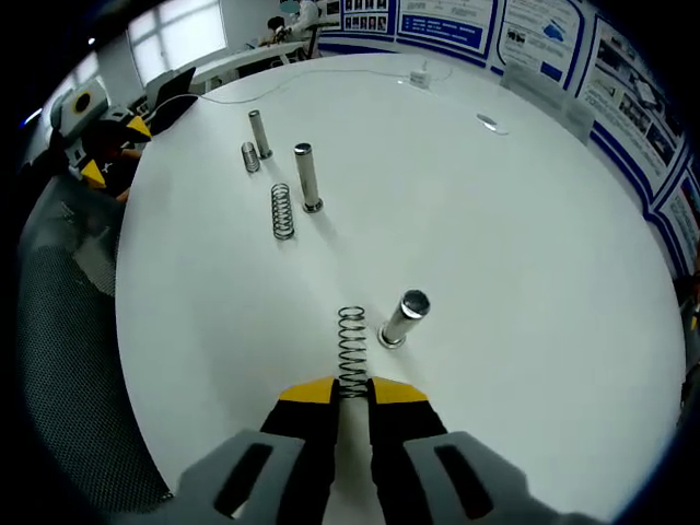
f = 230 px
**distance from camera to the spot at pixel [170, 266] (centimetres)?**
Maybe 15.6 centimetres.

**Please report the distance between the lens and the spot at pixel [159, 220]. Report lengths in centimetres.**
Roughly 18.4 centimetres from the viewpoint.

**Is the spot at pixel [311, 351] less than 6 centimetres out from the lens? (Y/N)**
N

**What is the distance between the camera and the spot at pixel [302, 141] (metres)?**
It's 0.234 metres away.

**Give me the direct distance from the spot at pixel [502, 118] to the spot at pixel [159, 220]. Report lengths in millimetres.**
Best guess: 593 millimetres.

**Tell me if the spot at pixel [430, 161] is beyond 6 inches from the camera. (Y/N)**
Y

